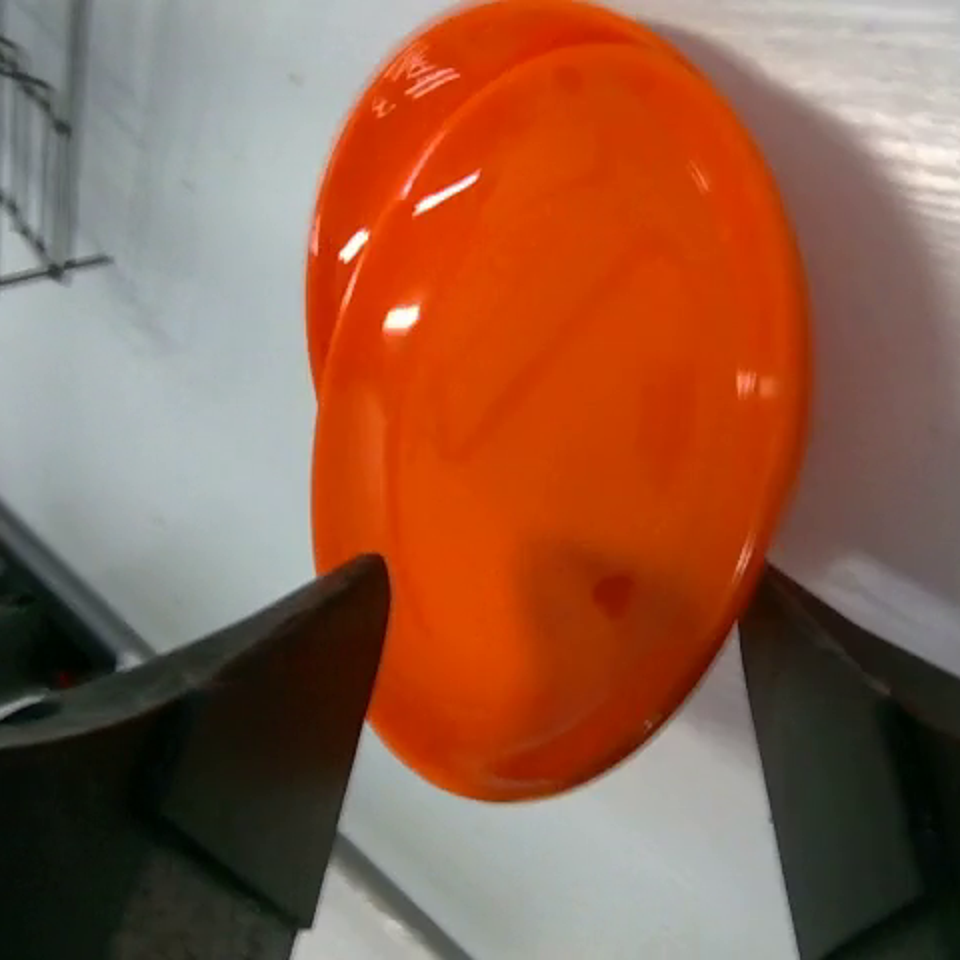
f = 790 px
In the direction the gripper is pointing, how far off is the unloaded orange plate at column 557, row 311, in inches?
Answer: about 2.1 inches
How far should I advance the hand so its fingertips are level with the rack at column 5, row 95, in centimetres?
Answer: about 27.8 centimetres
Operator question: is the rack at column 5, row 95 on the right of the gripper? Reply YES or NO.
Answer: NO
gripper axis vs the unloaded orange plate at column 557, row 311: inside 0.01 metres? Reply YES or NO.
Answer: NO
